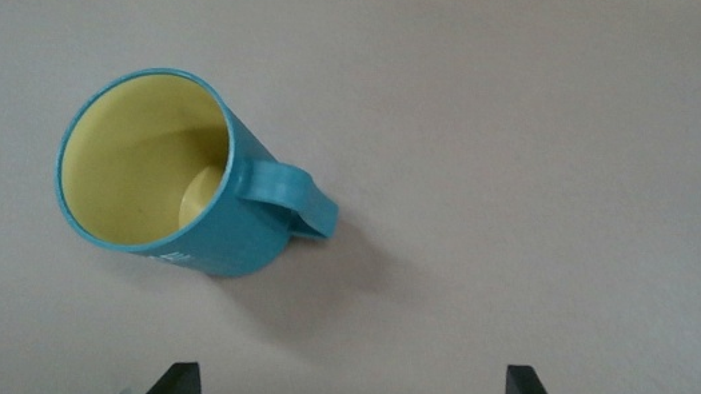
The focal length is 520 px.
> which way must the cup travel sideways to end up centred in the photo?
Right
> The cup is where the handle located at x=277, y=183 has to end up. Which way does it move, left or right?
Left
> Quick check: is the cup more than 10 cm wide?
No
